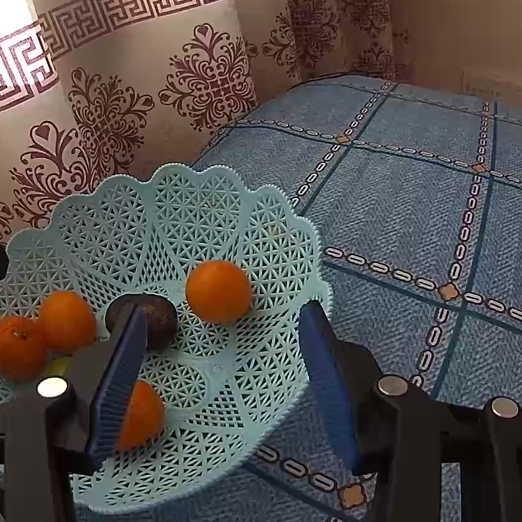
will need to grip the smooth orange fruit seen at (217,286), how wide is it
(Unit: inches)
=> 1.4 in
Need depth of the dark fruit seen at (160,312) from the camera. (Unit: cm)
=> 21.6 cm
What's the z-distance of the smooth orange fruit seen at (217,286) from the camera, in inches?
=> 8.1 in
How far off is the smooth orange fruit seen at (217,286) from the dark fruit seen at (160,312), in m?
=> 0.039 m
